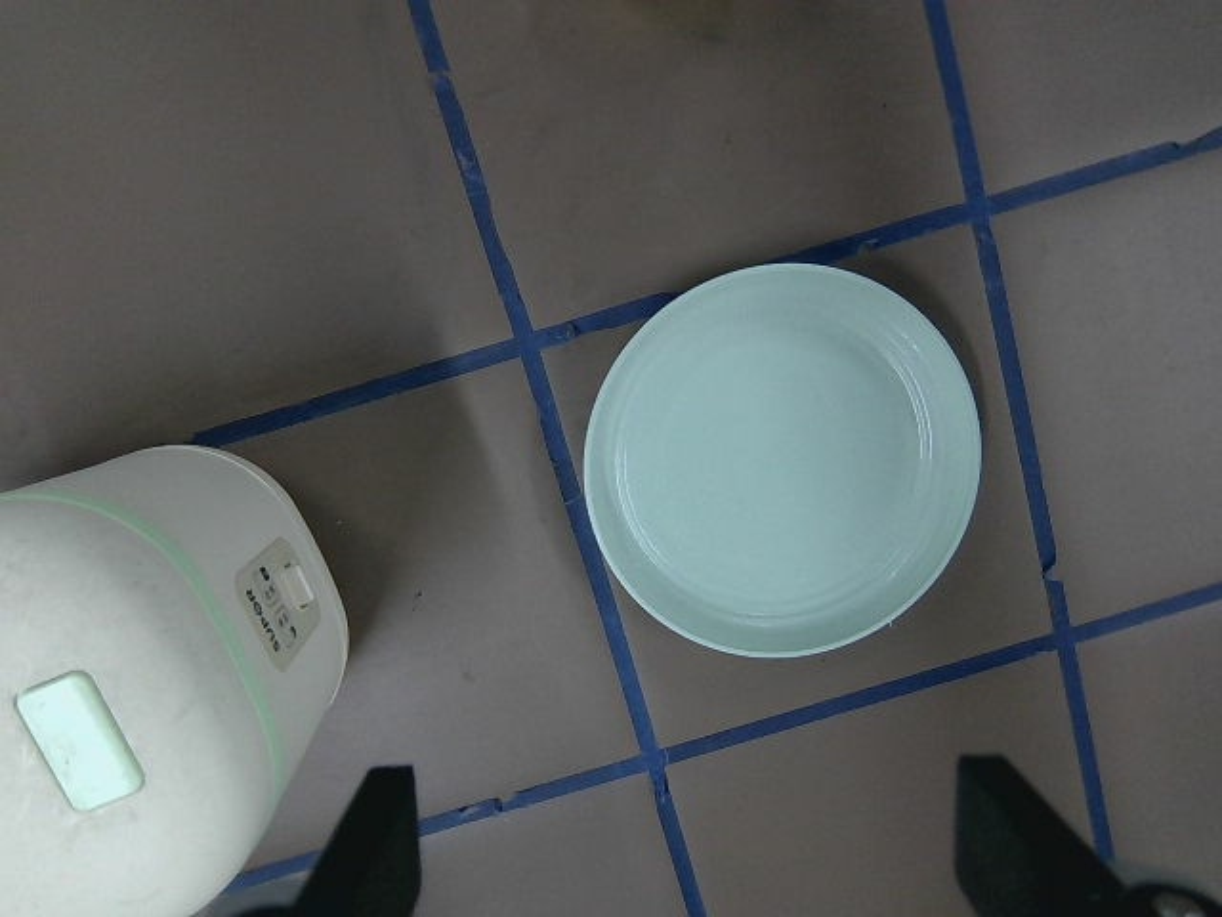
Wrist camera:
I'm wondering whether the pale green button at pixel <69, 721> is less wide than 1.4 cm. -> No
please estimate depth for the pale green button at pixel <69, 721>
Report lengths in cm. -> 28.1
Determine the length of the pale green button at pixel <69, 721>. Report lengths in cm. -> 4.4
